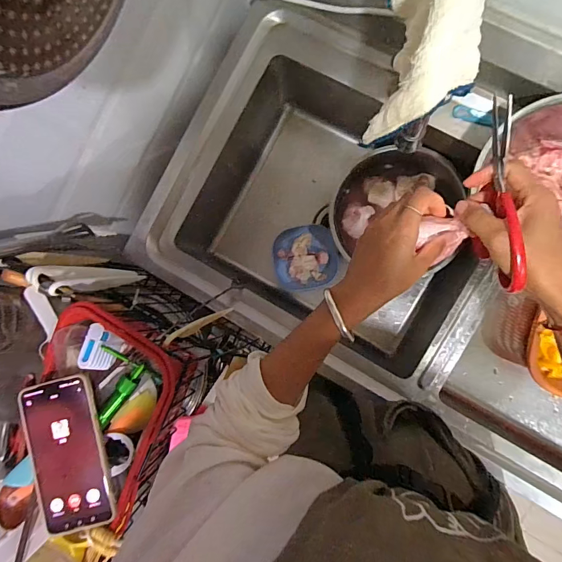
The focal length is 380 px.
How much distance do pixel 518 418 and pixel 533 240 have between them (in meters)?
0.667

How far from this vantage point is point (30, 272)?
45.8 centimetres

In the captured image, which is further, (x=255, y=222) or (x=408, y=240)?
(x=255, y=222)

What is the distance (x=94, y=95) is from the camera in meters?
0.565

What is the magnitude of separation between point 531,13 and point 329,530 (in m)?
0.665

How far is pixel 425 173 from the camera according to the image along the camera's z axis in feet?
2.688

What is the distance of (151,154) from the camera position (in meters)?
0.775

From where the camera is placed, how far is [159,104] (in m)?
0.718

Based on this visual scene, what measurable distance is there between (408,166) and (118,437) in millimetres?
735

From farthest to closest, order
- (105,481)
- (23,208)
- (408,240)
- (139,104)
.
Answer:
(139,104)
(23,208)
(105,481)
(408,240)

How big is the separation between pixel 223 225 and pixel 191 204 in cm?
15.8

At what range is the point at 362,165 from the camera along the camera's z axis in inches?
31.96

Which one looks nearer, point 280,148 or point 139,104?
point 139,104

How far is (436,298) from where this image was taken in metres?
0.818

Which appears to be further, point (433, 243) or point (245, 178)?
point (245, 178)

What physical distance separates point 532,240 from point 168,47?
2.108 ft

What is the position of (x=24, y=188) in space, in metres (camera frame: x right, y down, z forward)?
(-0.371, -0.133, 0.545)

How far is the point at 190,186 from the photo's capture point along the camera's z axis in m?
0.719

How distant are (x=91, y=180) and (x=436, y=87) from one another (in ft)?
1.877

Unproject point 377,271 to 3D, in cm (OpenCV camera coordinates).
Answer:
(9.3, -0.9, 36.6)

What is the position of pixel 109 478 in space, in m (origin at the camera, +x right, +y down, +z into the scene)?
(-0.189, 0.218, 0.416)

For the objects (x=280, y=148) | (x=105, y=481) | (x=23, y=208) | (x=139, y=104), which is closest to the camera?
(x=105, y=481)

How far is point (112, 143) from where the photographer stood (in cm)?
65.8
